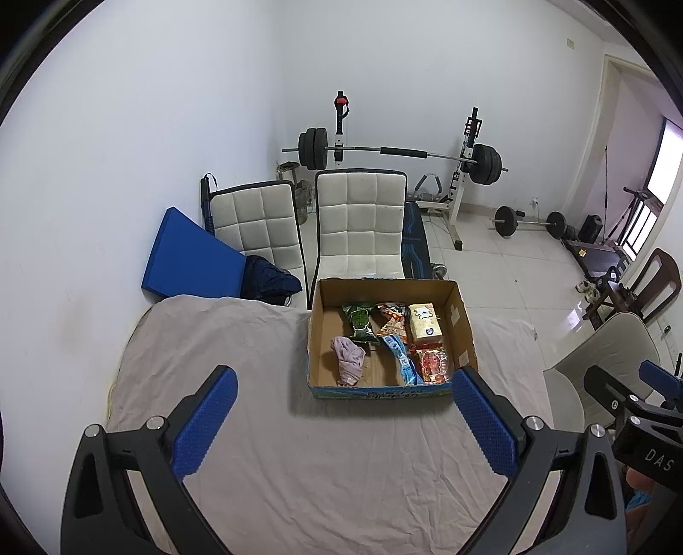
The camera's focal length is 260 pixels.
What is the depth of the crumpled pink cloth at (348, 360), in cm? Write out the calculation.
Physical size ≈ 6.1 cm
Opposite edges: (338, 363), (364, 356)
Size in the image = sqrt((364 - 338)^2 + (363 - 356)^2) = 27 px
Distance from the camera = focal length * physical size / size in the image = 260 * 6.1 / 27 = 58.7 cm
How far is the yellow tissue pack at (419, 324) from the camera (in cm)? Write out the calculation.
Physical size ≈ 7.1 cm
Opposite edges: (409, 327), (438, 321)
Size in the image = sqrt((438 - 409)^2 + (327 - 321)^2) = 30 px
Distance from the camera = focal length * physical size / size in the image = 260 * 7.1 / 30 = 61.5 cm
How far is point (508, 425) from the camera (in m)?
0.073
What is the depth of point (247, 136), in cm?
127.5
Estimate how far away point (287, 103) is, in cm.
165.7
